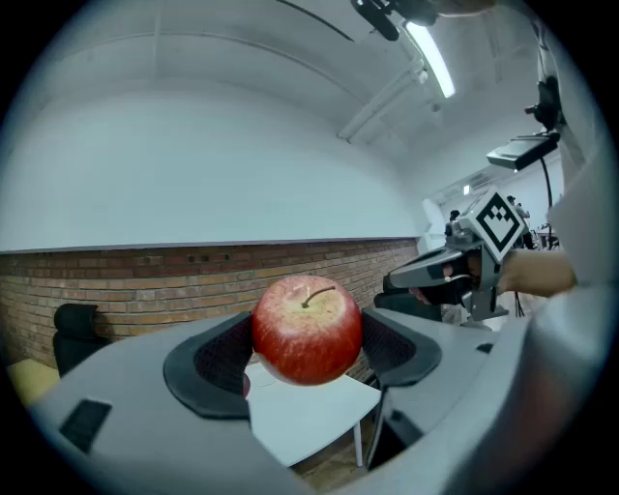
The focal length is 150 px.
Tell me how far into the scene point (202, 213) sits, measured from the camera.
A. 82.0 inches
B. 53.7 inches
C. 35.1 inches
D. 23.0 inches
D.
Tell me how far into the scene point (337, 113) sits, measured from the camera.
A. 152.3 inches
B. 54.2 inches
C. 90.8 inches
B.
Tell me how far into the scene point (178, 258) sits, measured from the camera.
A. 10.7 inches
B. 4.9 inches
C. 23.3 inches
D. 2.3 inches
C.
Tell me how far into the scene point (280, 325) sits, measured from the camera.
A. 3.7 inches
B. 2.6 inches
B.
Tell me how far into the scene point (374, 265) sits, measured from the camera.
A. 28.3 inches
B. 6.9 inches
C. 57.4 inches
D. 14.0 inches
C.
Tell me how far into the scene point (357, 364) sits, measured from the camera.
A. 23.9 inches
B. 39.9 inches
B.
